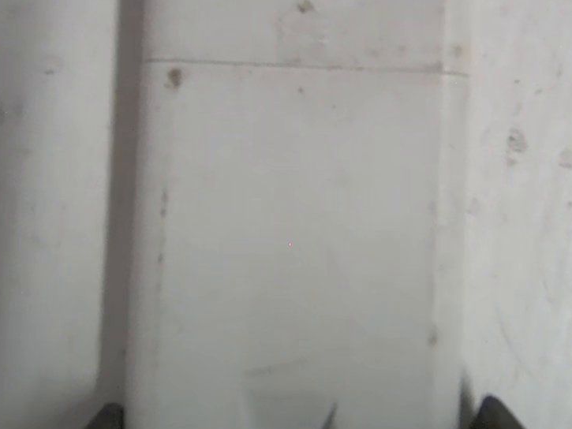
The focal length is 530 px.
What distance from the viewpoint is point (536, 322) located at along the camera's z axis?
0.100 meters

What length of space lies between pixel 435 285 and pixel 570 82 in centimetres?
4.4

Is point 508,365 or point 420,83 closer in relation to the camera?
point 420,83

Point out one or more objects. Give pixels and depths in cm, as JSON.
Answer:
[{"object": "face-down remote", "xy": [296, 232], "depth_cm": 8.5}]

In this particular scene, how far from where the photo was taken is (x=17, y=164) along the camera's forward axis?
10.2cm

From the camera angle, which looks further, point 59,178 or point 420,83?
point 59,178

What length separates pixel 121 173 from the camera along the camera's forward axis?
0.101 meters

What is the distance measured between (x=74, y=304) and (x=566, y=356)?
9.1cm

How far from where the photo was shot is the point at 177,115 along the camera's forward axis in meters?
0.084

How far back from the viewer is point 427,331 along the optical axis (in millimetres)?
85

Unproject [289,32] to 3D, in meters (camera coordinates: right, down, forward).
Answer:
(0.001, -0.027, 0.081)

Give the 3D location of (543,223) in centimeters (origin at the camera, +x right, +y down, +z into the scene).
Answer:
(4.7, 0.1, 9.7)

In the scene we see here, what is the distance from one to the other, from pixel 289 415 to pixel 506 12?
0.244 ft

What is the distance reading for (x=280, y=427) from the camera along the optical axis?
8.8 centimetres

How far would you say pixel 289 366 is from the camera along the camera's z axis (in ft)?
0.286

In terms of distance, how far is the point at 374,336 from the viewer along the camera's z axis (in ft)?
0.281

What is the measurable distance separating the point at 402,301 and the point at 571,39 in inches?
2.14
